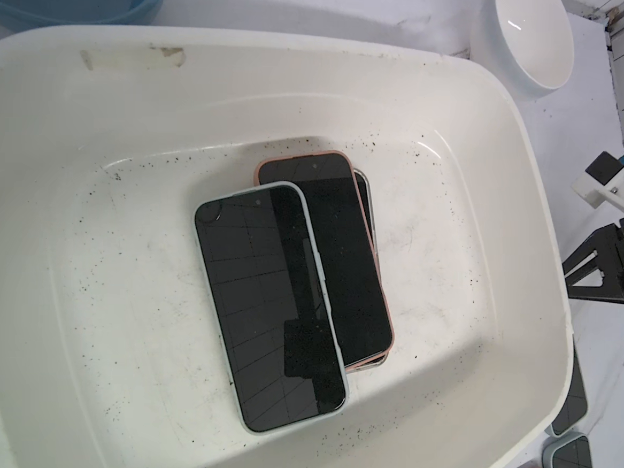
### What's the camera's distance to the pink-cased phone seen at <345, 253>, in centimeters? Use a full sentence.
In this image, the depth of the pink-cased phone seen at <345, 253> is roughly 26.7cm.

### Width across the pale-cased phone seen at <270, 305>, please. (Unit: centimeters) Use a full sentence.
A gripper closing on the pale-cased phone seen at <270, 305> needs an opening of about 7.4cm.

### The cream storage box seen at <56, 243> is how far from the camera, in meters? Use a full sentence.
The cream storage box seen at <56, 243> is at a depth of 0.202m.

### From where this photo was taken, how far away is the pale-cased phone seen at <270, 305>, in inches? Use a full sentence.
In camera coordinates, the pale-cased phone seen at <270, 305> has a depth of 9.5in.

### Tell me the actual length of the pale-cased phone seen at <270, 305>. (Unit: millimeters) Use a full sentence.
A ruler laid along the pale-cased phone seen at <270, 305> would read about 149mm.

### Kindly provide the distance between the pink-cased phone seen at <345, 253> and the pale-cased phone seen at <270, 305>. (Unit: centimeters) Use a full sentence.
As the crow flies, the pink-cased phone seen at <345, 253> to the pale-cased phone seen at <270, 305> is 6.5cm.

